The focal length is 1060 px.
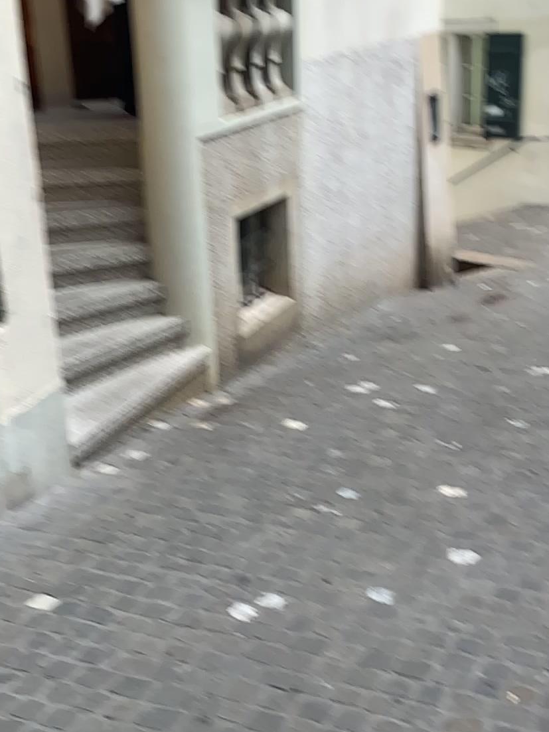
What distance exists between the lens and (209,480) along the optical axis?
14.3 ft

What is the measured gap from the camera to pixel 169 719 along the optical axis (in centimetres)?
267

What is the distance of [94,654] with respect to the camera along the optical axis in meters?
2.95

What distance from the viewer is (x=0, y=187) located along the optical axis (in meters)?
4.02

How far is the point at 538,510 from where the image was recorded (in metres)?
4.17

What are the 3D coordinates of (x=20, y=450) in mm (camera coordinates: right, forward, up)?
(-1061, 4379, -355)

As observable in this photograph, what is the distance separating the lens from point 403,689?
2859mm

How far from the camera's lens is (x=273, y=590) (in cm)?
341

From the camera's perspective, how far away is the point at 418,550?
3762 mm

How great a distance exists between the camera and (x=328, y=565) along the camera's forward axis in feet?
11.8
